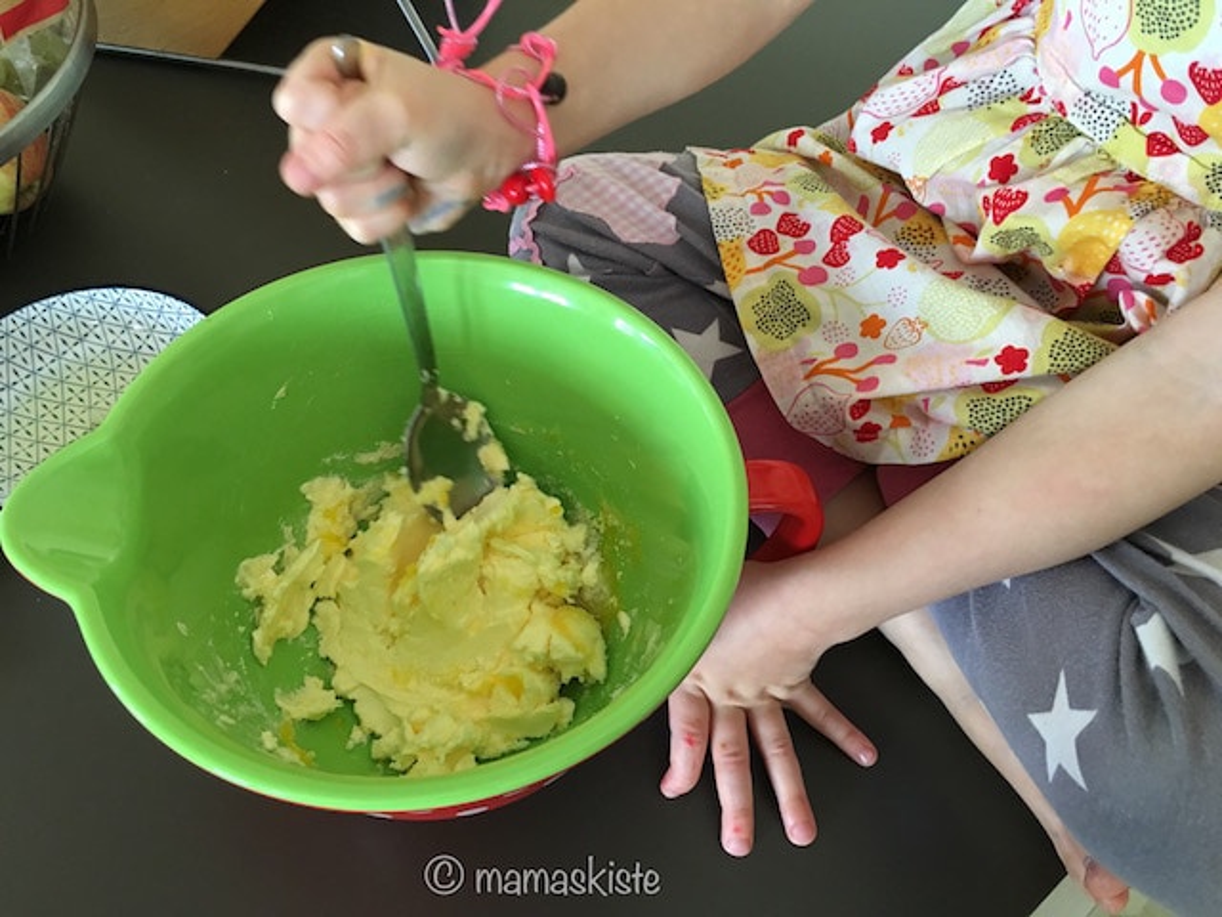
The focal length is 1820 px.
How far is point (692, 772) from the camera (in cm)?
68.5
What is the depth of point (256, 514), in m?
0.695
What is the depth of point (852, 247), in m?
0.744
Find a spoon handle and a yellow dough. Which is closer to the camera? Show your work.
Spoon handle: pixel (396, 245), depth ≈ 60.1 cm
Yellow dough: pixel (436, 616), depth ≈ 69.7 cm
Depths: 60.1 < 69.7
Answer: spoon handle
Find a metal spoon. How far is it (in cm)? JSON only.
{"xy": [438, 407], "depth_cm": 69.3}
